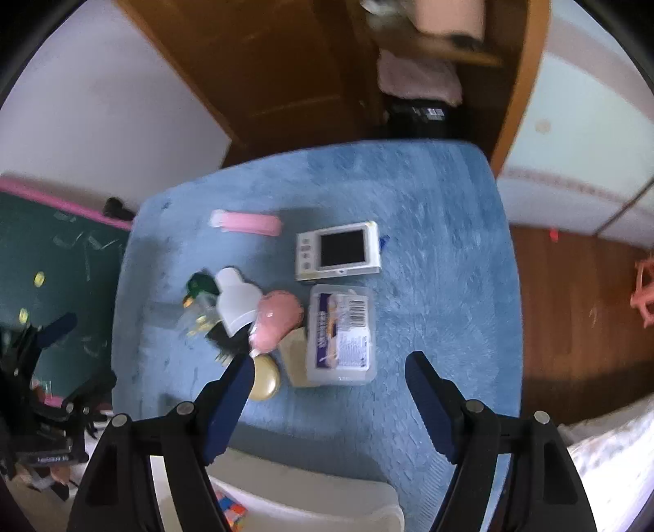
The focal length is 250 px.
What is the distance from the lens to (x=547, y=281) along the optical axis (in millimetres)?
743

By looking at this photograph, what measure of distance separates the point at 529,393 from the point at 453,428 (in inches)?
39.59

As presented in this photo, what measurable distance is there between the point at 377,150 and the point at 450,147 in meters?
0.10

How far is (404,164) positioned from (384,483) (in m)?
0.36

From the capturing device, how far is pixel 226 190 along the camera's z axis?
346mm

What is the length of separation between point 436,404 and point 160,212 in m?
0.51

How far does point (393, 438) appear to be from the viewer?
21.5 cm

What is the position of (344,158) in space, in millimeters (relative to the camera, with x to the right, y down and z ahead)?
(18, -173, 303)

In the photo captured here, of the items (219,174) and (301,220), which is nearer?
(301,220)

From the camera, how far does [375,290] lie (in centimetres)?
25.5

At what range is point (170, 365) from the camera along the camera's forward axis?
0.30m

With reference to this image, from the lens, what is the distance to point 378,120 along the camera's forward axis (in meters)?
1.06

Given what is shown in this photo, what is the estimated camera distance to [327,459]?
224 millimetres

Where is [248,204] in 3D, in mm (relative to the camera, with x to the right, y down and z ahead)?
(-115, -119, 326)

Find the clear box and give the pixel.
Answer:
[342, 334]

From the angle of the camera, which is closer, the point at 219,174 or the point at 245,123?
the point at 219,174

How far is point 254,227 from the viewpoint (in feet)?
0.95

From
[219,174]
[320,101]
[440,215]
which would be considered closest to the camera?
[440,215]
